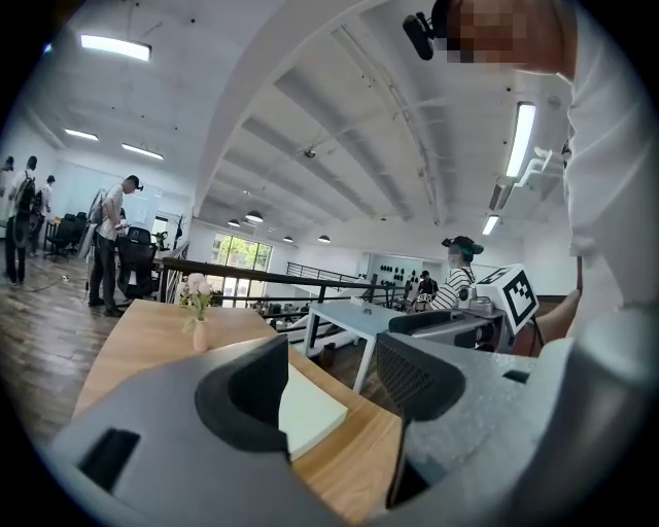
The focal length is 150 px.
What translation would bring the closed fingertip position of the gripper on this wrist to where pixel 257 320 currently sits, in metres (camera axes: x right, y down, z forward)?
(-0.476, 0.334, 0.790)

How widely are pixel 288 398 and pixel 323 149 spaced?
3911 millimetres

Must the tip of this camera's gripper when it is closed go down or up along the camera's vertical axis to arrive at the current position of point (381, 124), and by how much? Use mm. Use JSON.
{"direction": "up", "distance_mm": 2317}

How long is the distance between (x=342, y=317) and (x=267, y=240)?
5.788 m

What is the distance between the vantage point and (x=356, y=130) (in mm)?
2286

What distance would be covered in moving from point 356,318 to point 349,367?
799 millimetres

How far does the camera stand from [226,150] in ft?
10.134

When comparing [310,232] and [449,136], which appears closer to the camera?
[449,136]

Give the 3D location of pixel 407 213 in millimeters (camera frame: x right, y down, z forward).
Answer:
(2727, -1676, 5148)

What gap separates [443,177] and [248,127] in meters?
4.190

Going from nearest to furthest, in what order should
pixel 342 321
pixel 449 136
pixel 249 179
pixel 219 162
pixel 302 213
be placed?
pixel 342 321 < pixel 449 136 < pixel 219 162 < pixel 249 179 < pixel 302 213

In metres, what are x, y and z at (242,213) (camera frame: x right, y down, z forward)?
(-4.082, -2.141, 6.423)

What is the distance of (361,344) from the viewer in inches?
95.86

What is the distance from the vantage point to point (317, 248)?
272.12 inches

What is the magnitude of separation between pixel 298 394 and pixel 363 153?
147.90 inches

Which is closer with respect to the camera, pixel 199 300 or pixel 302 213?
pixel 199 300

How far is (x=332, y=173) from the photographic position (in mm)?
3997

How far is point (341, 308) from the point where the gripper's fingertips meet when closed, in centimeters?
170.7

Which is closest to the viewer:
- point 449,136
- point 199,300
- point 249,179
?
point 199,300

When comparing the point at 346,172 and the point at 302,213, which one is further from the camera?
the point at 302,213

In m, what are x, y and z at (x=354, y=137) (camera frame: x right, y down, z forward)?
(0.442, -2.328, 2.479)

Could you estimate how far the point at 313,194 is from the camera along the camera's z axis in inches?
213.01

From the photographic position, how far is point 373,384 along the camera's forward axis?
4.595 ft

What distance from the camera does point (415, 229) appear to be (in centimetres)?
538.7

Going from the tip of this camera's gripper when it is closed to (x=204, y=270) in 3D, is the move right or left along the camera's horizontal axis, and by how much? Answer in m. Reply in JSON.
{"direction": "left", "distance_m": 0.894}

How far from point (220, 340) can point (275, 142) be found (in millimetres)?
3785

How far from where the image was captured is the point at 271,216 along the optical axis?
20.812ft
